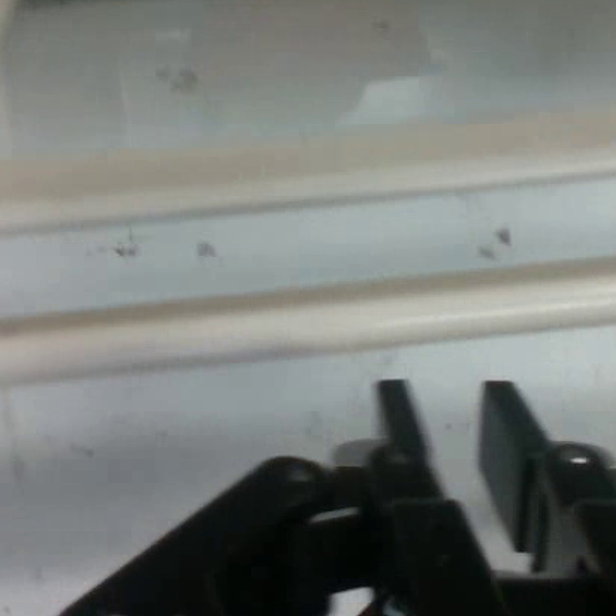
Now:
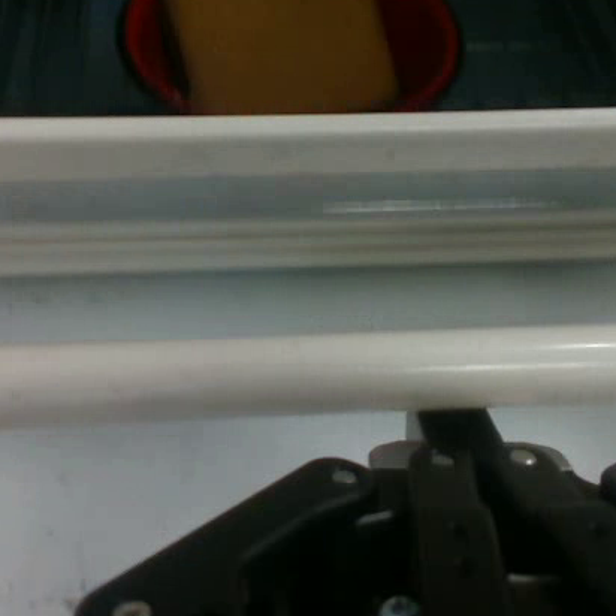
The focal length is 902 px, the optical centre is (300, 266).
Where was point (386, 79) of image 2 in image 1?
out of view
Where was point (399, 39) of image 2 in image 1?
out of view
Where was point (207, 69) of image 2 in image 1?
out of view
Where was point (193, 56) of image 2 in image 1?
out of view
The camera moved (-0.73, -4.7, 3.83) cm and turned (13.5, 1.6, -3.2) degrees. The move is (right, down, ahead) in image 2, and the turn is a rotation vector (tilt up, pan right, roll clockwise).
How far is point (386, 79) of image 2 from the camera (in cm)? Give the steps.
Same point in image 1: out of view, so can't triangulate
Depth ≈ 44.7 cm
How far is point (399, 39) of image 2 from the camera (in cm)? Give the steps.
Same point in image 1: out of view, so can't triangulate
Depth ≈ 45.7 cm
